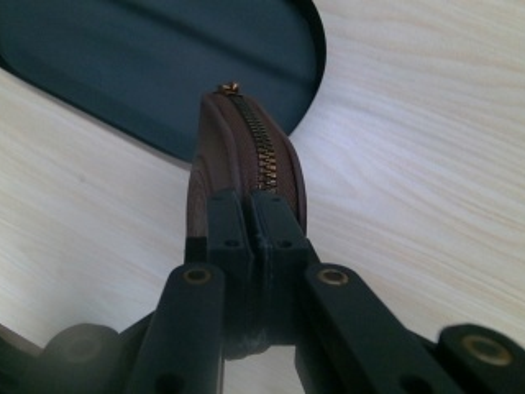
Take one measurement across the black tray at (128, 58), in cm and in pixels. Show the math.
Actual size ~ 24.0 cm
Edges: (23, 80), (320, 80)
Size in the image = 320 - 23 = 297 px
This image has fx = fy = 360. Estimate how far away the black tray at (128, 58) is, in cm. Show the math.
Distance = focal length * actual size / size in the image = 360 * 24.0 / 297 = 29.1 cm
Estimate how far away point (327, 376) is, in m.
0.064
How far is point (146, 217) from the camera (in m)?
0.295
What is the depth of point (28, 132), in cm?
30.2
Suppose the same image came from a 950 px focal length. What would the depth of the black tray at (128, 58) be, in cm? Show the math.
Distance = focal length * actual size / size in the image = 950 * 24.0 / 297 = 76.8 cm
